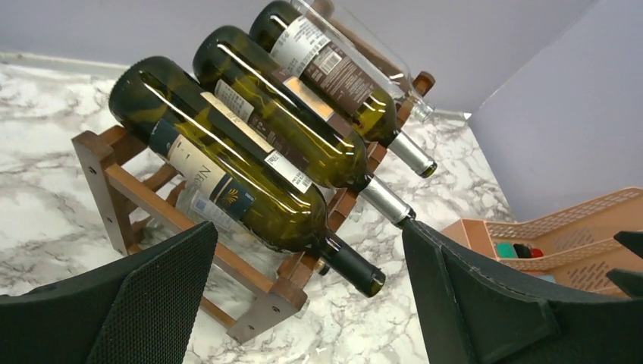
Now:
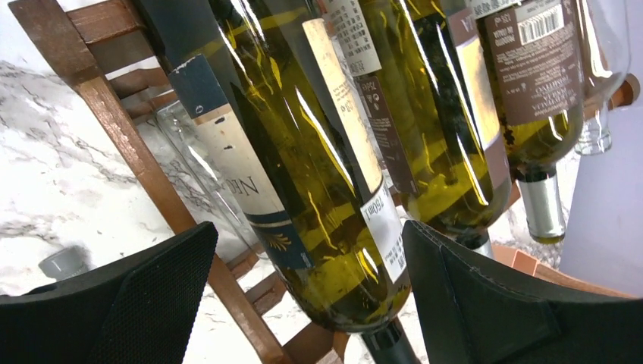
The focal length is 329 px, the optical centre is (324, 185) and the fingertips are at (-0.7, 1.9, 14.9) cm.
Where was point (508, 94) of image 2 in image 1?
[338, 99]
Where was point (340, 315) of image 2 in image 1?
[294, 235]
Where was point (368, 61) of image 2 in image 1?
[247, 108]
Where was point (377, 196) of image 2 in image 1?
[273, 154]
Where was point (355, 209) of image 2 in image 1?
[262, 161]
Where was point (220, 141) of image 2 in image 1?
[182, 154]
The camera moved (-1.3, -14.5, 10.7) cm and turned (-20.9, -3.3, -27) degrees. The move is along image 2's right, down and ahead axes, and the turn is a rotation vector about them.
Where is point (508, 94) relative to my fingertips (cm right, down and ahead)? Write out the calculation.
Same point in image 1: (338, 99)
Lens distortion: small
Without the rotation = (338, 99) rotated by (20.9, 3.3, 27) degrees = (437, -21)
Disparity in y = -21 - 94 = -115 px
Pixels from centre = -21 - 185 = -206 px
Depth = (focal length * move down - pixels from centre * move ahead) / disparity = (329 * (-14.5) - (-206) * 10.7) / (-115) = (-4770.5 - (-2204.2)) / (-115) = -2566.3 / (-115) = 22.3 cm
Right of the camera ~ 12.6 cm
Down from the camera ~ -6.3 cm
From the fingertips = (right, down, depth) - fingertips = (12.6, -6.3, 22.3) - (-0.7, 1.9, 14.9) = (13.3, -8.2, 7.4) cm
Is that point where the fingertips would close? no
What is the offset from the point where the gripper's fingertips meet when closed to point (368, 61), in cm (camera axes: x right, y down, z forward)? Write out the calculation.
Same point in image 1: (247, 108)
Lens distortion: small
Without the rotation = (247, 108) rotated by (20.9, 3.3, 27) degrees = (336, -61)
Disparity in y = -61 - 61 = -122 px
Pixels from centre = -61 - 185 = -246 px
Depth = (focal length * move down - pixels from centre * move ahead) / disparity = (329 * (-14.5) - (-246) * 10.7) / (-122) = (-4770.5 - (-2632.2)) / (-122) = -2138.3 / (-122) = 17.5 cm
Right of the camera = (x - centre x) * depth / focal length = (368 - 324) * 17.5 / 329 = 2.3 cm
Down from the camera = (y - centre y) * depth / focal length = (61 - 185) * 17.5 / 329 = -6.6 cm
From the fingertips = (right, down, depth) - fingertips = (2.3, -6.6, 17.5) - (-0.7, 1.9, 14.9) = (3.0, -8.5, 2.6) cm
Is that point where the fingertips would close? no
